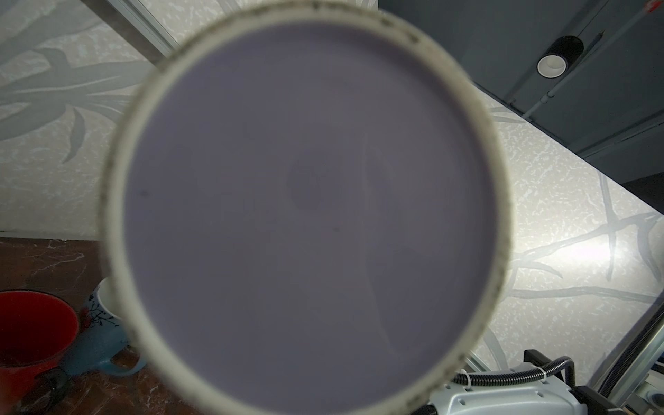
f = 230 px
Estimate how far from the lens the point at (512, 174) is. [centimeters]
~64.7cm
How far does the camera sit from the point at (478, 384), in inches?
~10.6in
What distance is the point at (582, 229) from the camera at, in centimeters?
~59.9cm
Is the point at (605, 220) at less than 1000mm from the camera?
Yes
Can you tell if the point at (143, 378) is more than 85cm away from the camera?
No
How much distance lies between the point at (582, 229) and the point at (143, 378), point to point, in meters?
~0.987m
